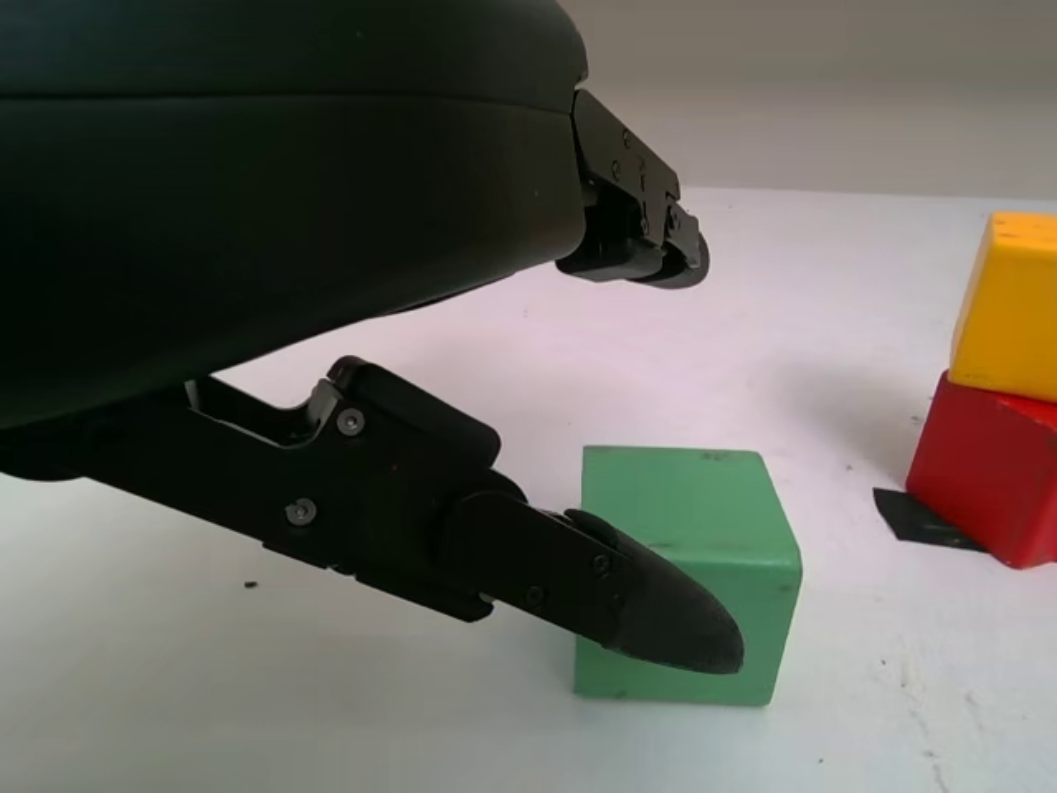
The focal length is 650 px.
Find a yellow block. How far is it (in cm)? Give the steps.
Location: (1003, 351)
Endpoints: (1003, 213), (1003, 390)
Span in the image = 390 - 213 = 177 px
Real span ~ 5.3 cm
Distance = focal length * real span / span in the image = 650 * 5.3 / 177 = 19.5 cm
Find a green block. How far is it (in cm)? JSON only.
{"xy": [739, 554], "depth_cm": 13.4}
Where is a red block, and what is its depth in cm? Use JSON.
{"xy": [985, 461], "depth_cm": 20.1}
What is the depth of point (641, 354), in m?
0.33
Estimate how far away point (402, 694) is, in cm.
16.5
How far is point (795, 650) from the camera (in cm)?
17.6
